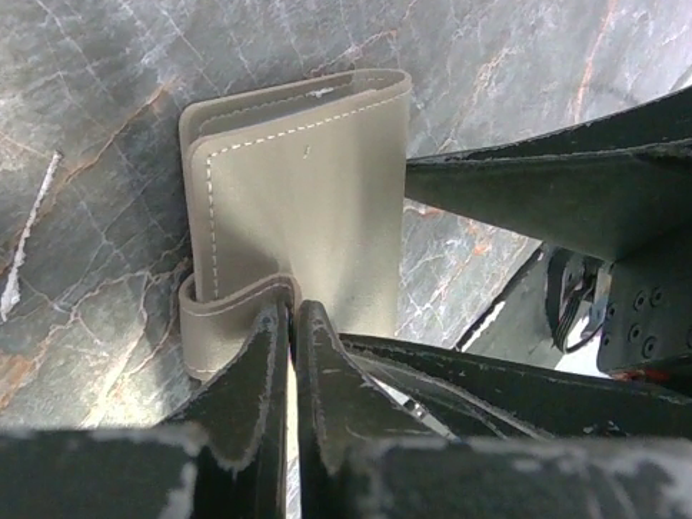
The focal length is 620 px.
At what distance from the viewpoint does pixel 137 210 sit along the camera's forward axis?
134 millimetres

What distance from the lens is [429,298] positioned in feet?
0.85

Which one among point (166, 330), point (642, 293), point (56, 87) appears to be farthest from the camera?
point (642, 293)

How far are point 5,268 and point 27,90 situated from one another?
3.4cm

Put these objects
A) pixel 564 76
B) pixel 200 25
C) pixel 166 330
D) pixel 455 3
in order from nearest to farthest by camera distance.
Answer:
1. pixel 200 25
2. pixel 166 330
3. pixel 455 3
4. pixel 564 76

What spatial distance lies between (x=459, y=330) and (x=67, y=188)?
0.21 meters

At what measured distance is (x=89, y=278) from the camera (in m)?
0.13

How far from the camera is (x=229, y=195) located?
0.435 ft

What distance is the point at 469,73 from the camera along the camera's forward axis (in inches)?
8.96

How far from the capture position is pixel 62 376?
0.13 m

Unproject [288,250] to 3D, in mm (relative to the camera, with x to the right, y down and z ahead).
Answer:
(-15, -2, 152)

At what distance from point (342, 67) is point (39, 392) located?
11.3 cm

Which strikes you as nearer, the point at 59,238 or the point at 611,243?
the point at 59,238

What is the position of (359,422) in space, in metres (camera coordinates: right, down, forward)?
(0.002, 0.021, 0.079)

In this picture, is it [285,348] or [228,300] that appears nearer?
[285,348]

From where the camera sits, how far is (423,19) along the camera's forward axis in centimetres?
19.6

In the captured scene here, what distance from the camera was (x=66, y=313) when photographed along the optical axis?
0.13m

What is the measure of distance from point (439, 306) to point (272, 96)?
0.474 feet

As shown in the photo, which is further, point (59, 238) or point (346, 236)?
point (346, 236)

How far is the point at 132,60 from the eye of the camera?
121 millimetres

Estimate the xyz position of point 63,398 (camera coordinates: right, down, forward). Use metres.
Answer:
(-0.063, 0.031, 0.134)

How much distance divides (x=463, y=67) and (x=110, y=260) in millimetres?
149

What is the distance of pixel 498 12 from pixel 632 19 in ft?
0.54
